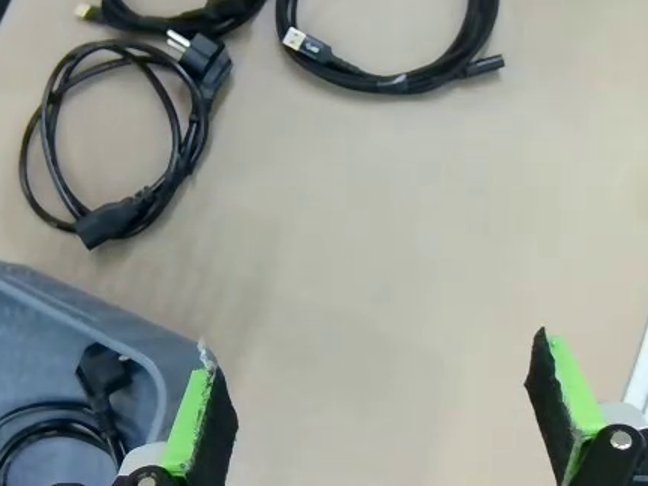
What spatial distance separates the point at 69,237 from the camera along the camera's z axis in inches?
15.50

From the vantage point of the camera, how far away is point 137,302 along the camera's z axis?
1.256 feet

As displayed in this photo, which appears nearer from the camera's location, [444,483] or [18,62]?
[444,483]

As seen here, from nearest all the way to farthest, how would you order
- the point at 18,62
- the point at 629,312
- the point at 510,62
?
1. the point at 629,312
2. the point at 510,62
3. the point at 18,62

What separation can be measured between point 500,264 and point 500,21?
7.20 inches

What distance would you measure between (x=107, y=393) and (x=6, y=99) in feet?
0.90

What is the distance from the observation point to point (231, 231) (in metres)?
0.38

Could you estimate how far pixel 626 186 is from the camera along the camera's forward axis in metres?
0.36

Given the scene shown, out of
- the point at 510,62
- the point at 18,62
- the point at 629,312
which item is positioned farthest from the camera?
the point at 18,62

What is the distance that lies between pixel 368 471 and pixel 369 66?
0.29 m

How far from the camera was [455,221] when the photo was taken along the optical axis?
36.6cm

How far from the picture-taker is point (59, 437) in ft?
1.23

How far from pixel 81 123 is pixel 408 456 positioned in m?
0.35

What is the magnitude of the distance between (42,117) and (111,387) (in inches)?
8.70

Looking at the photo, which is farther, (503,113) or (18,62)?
(18,62)

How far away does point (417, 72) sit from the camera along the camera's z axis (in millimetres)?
365

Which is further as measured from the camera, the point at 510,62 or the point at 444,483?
the point at 510,62

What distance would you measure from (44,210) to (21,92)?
0.12m

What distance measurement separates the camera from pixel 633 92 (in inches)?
14.21

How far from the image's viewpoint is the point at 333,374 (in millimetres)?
364

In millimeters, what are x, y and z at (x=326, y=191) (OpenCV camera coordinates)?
(2, -36, 376)

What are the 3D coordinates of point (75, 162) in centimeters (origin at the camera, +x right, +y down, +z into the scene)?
(-19.7, -6.4, 39.9)

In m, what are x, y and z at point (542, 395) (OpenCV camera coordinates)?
(0.056, 0.039, 0.128)
